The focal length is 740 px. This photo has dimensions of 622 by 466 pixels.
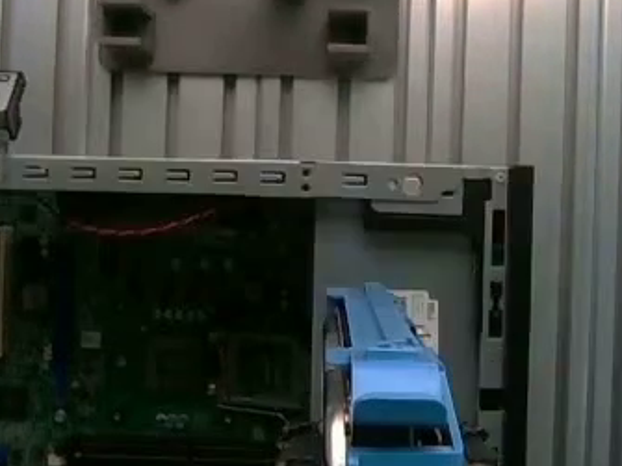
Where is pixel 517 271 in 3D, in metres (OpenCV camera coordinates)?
(0.096, 0.018, 0.340)

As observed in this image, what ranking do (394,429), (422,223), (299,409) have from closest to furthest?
(394,429) < (422,223) < (299,409)

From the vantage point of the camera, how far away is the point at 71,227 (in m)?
0.497

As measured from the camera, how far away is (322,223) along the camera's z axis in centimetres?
35.4

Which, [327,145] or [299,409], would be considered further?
[327,145]

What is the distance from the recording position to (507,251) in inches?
13.43

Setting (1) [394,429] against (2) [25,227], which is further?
(2) [25,227]

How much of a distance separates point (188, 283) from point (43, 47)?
196mm

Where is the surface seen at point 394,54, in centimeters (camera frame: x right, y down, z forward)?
(5.8, -12.3, 50.1)

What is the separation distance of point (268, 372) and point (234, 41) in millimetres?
225

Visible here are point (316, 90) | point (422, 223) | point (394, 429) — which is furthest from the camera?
point (316, 90)

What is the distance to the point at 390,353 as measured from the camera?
15.8 cm

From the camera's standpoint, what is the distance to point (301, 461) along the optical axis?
14.2 cm

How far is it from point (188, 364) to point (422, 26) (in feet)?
0.924

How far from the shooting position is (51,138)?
20.32 inches

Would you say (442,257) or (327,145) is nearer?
(442,257)

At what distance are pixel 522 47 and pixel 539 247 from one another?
0.461 ft

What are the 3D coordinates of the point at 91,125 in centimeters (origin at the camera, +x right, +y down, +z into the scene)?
(-15.3, -7.6, 51.5)

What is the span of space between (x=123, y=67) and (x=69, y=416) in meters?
0.240

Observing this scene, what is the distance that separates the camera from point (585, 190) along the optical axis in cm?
50.5

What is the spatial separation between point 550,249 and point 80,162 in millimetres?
323

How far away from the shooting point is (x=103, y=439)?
0.503 m

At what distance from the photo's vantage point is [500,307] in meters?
0.342
